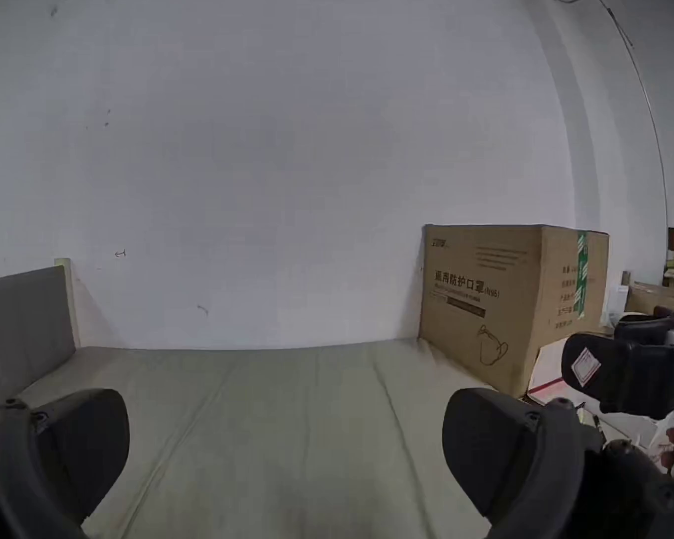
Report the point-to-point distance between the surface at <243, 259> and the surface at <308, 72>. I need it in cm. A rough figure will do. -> 82
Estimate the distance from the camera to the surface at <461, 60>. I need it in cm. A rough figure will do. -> 117
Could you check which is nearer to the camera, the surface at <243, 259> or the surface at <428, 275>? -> surface at <243, 259>
